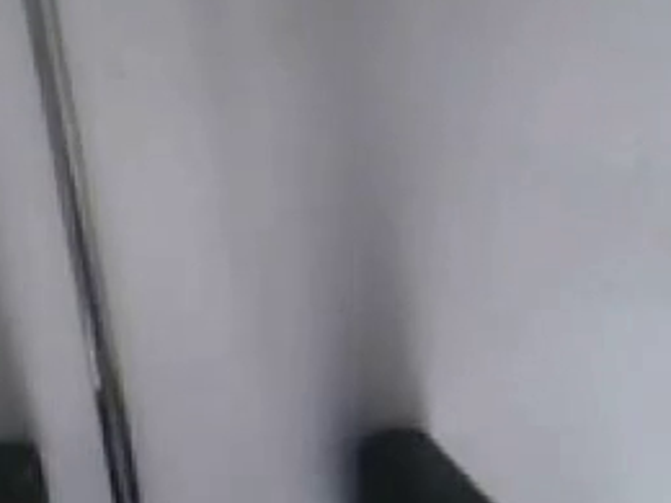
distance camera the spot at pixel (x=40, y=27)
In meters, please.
~0.103 meters

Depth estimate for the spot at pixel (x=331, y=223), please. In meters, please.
~0.112 meters

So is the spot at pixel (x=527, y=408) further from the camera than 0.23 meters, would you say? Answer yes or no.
no

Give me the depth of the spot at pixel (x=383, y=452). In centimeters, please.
~11.4 centimeters

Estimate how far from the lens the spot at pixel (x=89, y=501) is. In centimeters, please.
~11.9 centimeters

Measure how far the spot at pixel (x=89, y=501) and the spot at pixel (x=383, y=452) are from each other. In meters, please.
~0.028 meters

